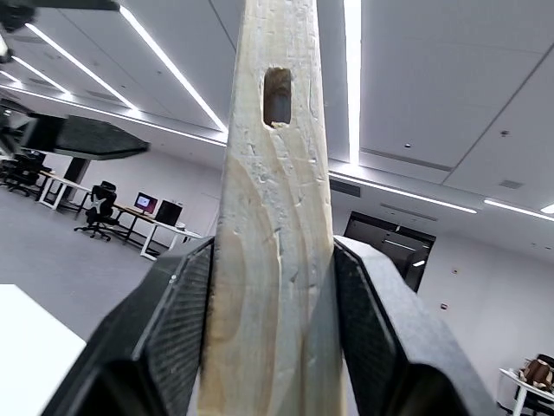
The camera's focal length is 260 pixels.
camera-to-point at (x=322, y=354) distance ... 3 in
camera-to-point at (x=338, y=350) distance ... 3 in
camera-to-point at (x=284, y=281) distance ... 3 in
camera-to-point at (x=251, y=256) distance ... 3 in
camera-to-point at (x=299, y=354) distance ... 3 in
